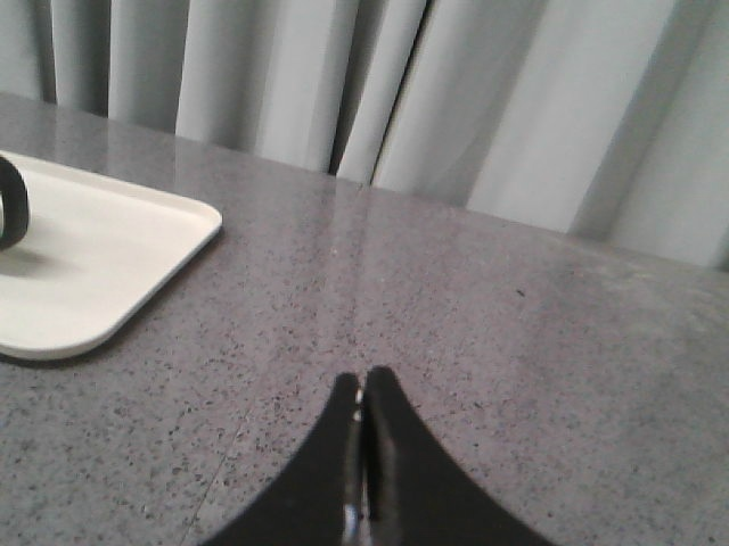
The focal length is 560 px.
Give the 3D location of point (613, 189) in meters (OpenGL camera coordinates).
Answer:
(0.287, 0.080, -0.642)

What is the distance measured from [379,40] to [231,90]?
187 millimetres

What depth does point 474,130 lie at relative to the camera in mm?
648

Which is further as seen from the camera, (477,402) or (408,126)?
(408,126)

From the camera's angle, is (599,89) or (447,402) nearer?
(447,402)

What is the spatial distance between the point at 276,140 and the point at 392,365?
39.3 centimetres

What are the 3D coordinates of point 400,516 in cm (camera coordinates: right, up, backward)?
(0.5, -3.0, -6.5)

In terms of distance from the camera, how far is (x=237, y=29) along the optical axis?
2.054ft

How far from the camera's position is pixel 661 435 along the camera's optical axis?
1.133 ft

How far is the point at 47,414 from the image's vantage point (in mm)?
258

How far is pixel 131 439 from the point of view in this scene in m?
0.256

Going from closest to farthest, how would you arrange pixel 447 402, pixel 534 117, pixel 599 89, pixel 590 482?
pixel 590 482 → pixel 447 402 → pixel 599 89 → pixel 534 117

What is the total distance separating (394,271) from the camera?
46.8 centimetres

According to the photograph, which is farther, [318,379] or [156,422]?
[318,379]

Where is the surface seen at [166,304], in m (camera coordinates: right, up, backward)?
(-0.122, -0.028, -0.354)

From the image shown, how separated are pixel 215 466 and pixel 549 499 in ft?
0.531

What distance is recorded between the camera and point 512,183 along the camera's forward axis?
0.664 meters

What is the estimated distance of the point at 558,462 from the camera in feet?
0.997

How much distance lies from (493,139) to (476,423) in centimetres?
42.0

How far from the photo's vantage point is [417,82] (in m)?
0.598

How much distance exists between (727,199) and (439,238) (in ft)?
1.101

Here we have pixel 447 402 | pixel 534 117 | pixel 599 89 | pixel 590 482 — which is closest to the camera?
pixel 590 482

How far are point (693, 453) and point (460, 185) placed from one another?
16.03 inches
